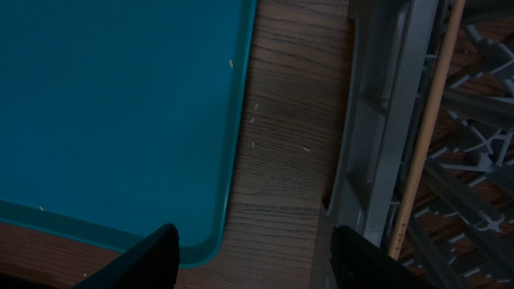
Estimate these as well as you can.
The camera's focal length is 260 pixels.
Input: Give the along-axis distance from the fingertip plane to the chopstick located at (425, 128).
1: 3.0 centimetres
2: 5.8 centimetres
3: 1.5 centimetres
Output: 1
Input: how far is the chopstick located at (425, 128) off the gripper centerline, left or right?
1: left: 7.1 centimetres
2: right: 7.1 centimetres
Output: 2
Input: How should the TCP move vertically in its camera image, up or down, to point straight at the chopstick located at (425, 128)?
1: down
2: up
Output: 2
